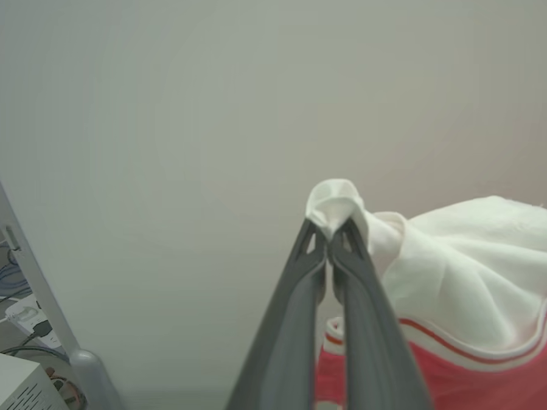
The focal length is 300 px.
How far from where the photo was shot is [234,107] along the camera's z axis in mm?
308

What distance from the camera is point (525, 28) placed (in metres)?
0.272

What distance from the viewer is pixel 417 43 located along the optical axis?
283mm

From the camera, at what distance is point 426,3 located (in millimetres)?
243

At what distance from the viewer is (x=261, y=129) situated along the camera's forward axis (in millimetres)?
309

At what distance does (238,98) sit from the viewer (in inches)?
11.96

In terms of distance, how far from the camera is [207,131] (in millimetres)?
332

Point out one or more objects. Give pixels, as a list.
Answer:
- white sleeve (475,272)
